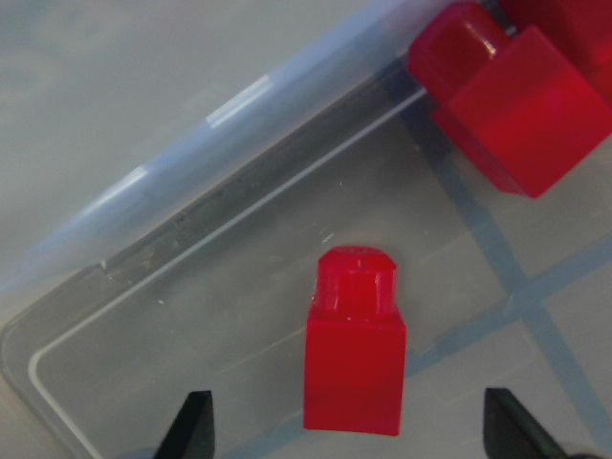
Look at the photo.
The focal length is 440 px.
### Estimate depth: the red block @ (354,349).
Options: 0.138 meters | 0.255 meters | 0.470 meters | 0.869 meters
0.138 meters

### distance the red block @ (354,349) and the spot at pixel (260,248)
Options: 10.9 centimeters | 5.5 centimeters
5.5 centimeters

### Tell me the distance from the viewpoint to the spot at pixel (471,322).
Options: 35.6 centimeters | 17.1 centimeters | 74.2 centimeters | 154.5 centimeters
17.1 centimeters

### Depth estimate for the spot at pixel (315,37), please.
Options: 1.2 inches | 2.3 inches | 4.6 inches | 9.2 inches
4.6 inches

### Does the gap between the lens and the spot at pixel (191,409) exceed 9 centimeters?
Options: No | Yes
Yes

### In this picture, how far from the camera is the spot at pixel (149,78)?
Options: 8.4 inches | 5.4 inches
5.4 inches

